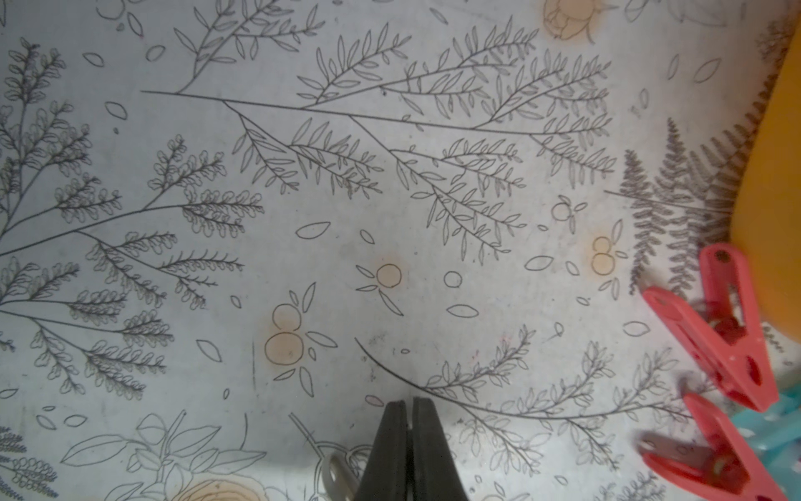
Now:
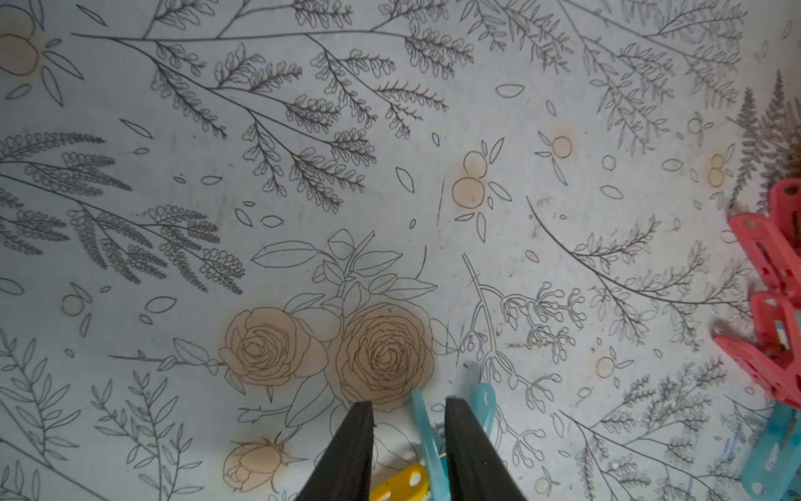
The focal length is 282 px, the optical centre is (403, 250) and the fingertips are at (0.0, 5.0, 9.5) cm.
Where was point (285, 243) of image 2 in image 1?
[93, 439]
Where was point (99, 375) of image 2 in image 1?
out of view
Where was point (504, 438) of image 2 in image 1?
out of view
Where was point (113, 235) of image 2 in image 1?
out of view
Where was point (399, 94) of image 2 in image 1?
[187, 265]
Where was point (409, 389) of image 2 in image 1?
out of view
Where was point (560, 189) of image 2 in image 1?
[396, 322]
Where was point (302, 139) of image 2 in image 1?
[91, 334]
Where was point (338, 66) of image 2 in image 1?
[116, 253]
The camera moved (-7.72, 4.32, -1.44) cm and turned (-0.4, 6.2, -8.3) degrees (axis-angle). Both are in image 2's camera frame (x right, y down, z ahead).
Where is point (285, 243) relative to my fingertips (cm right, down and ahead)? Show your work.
In image 1: (93, 439)
Lens distortion: small
With the camera's turn undone = (93, 439) rotated by (0.4, -6.2, 8.3) degrees = (-11, 408)
Shift in x = -11 − 285 = -296 px
Pixels from centre = -11 − 403 = -414 px
Depth = (focal length × move right − pixels from centre × move ahead) / shift = (282 × (-7.72) − (-414) × (-1.44)) / (-296) = (-2177.04 − 596.16) / (-296) = -2773.2 / (-296) = 9.4 cm
Right of the camera = (x − centre x) × depth / focal length = (285 − 403) × 9.4 / 282 = -3.9 cm
Down from the camera = (y − centre y) × depth / focal length = (243 − 250) × 9.4 / 282 = -0.2 cm
Offset = (right, down, depth) − fingertips = (-3.9, -0.2, 9.4) − (0.0, 5.0, 9.5) = (-3.9, -5.2, -0.1) cm
If I closed now, would that point be between the fingertips? no
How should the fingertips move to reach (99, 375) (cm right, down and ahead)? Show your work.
In image 1: out of view, so can't triangulate
Estimated depth ≈ 8.7 cm
Right of the camera ≈ -9.4 cm
Down from the camera ≈ 3.6 cm
Offset = (right, down, depth) − fingertips = (-9.4, 3.6, 8.7) − (0.0, 5.0, 9.5) = (-9.4, -1.4, -0.8) cm
If I closed now, would that point be between the fingertips? no
